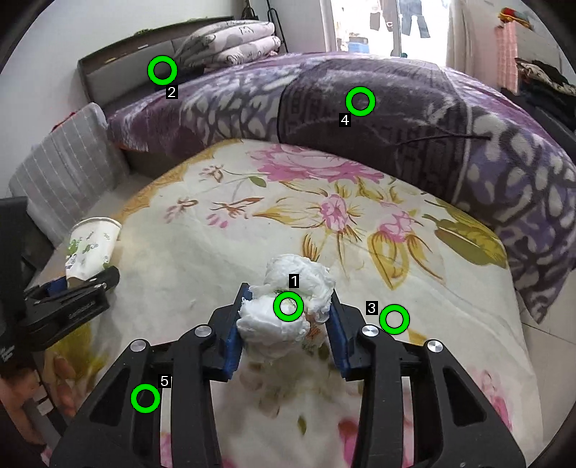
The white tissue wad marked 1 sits 3.7 inches from the camera.
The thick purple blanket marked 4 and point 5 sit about 12.6 inches from each other.
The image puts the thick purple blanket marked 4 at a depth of 9.2 inches.
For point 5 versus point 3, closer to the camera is point 5.
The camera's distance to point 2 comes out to 43.3 inches.
